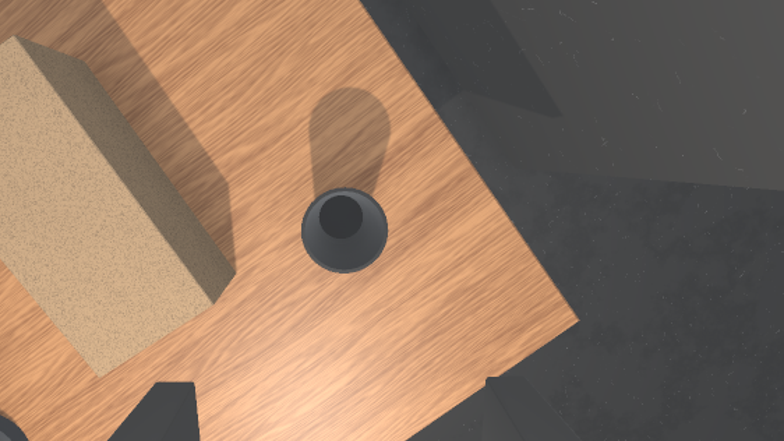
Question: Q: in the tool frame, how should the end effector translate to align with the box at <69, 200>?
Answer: You'd go 19cm to the left and 2cm up.

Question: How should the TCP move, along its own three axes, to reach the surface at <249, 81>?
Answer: The fingertips need to go 8cm to the left, 11cm up and 34cm forward.

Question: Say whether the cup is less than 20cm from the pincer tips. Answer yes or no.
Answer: no

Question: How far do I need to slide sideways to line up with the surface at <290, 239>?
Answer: Roughly 4cm to the left.

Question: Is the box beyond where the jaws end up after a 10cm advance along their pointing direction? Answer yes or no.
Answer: yes

